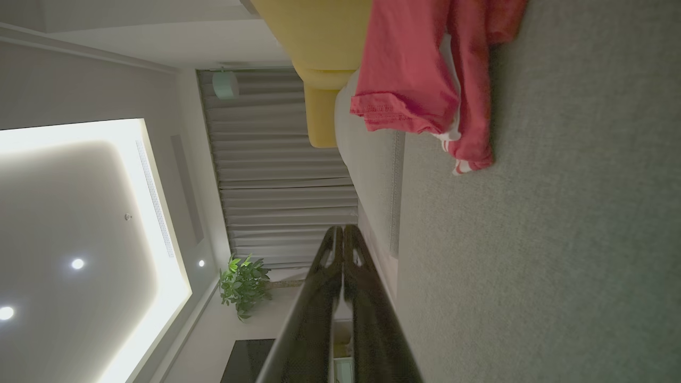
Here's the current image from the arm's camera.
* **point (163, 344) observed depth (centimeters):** 277.6
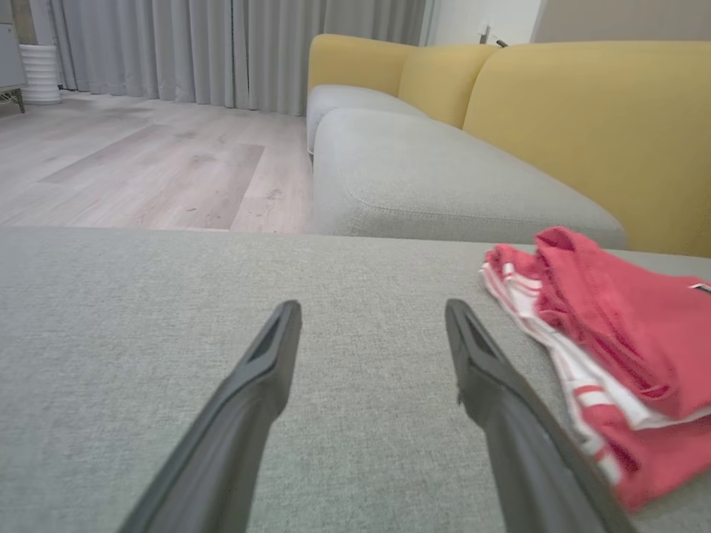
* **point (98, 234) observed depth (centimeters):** 31.1
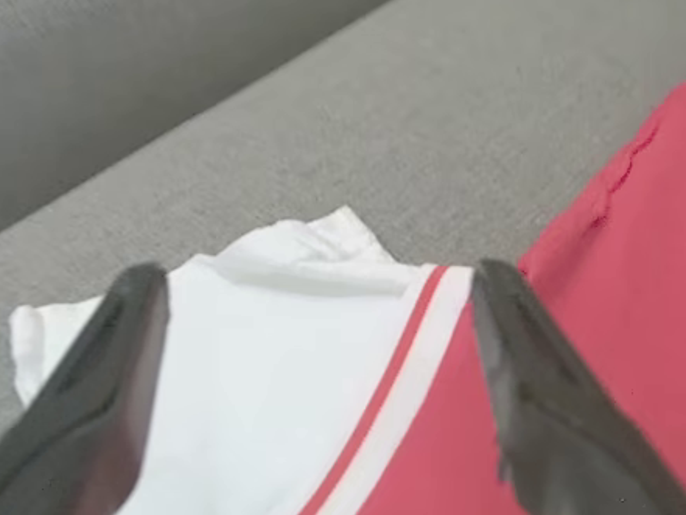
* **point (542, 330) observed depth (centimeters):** 9.3
